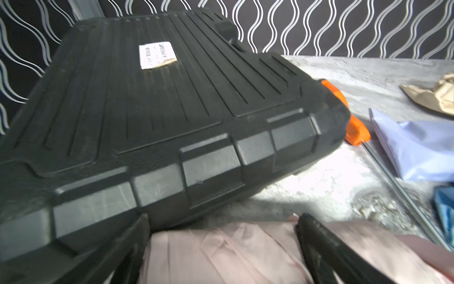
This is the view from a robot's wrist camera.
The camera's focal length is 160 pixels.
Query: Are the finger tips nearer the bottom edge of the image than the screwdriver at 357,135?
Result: Yes.
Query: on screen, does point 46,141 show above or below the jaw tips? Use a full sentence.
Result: In the photo, point 46,141 is above the jaw tips.
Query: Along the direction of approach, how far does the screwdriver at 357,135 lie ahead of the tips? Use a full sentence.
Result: Along the tool axis, the screwdriver at 357,135 sits beyond the tool tip by 10.8 centimeters.
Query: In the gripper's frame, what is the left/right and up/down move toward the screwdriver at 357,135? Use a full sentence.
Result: The horizontal and vertical correction to target the screwdriver at 357,135 is 16.2 centimeters to the right and 0.0 centimeters up.
